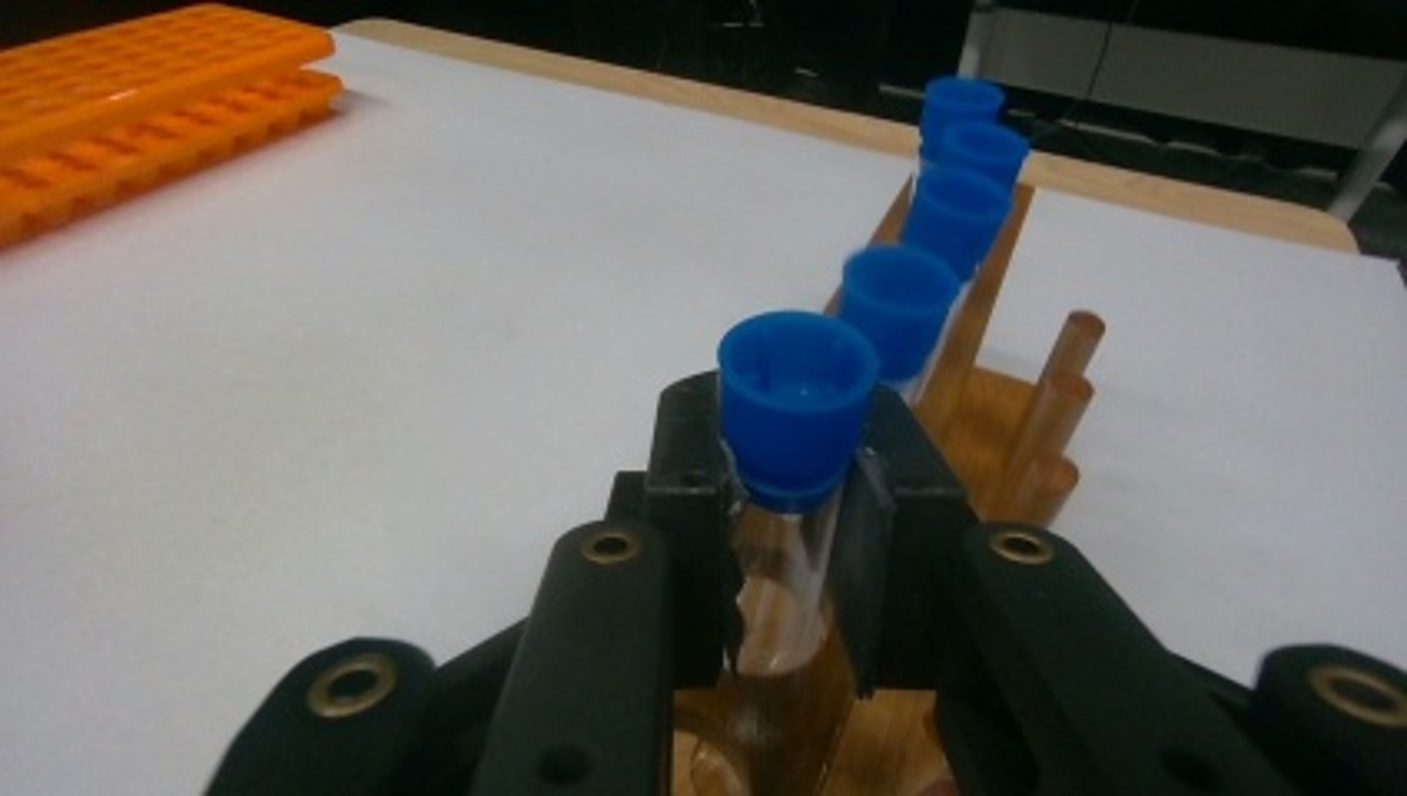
> Which vertical edge of the picture, left or right, is nearest to the orange rack at (137, 97)?
left
> If the orange rack at (137, 97) were shoved to the right across the picture, would it head toward the edge or the middle?
the middle
